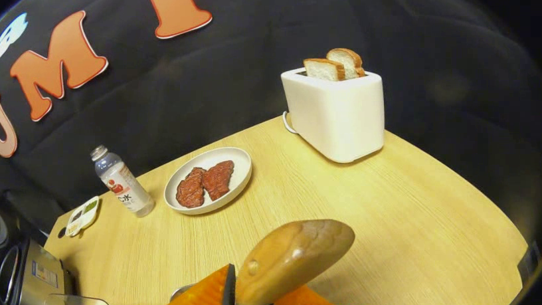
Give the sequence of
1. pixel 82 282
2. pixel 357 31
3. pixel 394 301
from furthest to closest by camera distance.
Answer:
1. pixel 357 31
2. pixel 82 282
3. pixel 394 301

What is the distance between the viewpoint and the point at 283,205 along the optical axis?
333 mm

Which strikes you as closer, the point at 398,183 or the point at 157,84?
the point at 398,183

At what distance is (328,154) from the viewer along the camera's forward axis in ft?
1.23

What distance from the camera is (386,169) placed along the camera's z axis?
1.115ft

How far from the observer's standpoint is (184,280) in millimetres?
237

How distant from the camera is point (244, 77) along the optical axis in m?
0.59

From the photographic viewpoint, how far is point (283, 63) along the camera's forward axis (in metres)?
0.61

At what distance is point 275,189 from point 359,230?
6.82 inches

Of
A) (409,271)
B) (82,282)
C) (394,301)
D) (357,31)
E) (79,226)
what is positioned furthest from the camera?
(357,31)

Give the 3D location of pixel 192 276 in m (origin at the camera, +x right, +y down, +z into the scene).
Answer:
(-0.108, 0.202, 0.242)

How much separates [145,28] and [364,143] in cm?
63.2

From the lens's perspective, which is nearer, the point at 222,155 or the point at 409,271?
the point at 409,271

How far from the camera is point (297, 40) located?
578mm

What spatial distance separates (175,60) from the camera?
0.50m

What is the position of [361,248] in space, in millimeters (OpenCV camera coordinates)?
(119, 132, 226)

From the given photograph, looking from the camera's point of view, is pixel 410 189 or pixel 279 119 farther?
pixel 279 119

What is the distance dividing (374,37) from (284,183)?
65.8 centimetres

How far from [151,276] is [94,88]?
0.59 meters

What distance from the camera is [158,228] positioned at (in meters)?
0.35

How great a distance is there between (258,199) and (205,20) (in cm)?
55.5

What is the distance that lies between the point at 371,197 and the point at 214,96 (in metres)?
0.51

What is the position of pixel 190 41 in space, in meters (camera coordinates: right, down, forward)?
(-0.209, -0.362, 0.488)
